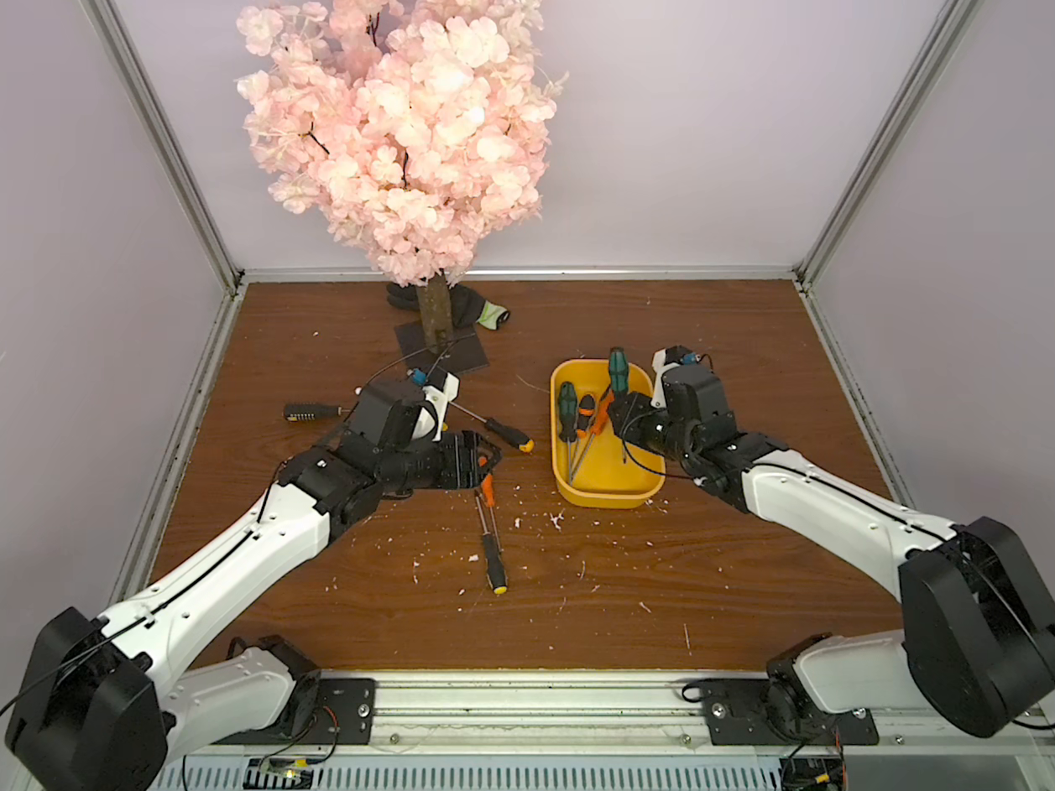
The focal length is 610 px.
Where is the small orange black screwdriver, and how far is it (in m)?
(584, 411), 1.002 m
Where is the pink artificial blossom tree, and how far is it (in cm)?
(415, 131), 62.6 cm
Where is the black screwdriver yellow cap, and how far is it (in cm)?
(528, 444), 96.6 cm
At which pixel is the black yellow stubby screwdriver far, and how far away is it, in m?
(294, 414), 1.004 m
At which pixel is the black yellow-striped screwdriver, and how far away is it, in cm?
(498, 580), 83.2 cm
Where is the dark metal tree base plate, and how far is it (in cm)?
(466, 353), 111.3 cm
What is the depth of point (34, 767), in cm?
41.9
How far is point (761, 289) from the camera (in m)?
1.21
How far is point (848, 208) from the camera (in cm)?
110.3
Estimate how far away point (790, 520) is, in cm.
57.8
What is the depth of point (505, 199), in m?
0.70
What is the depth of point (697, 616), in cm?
82.0
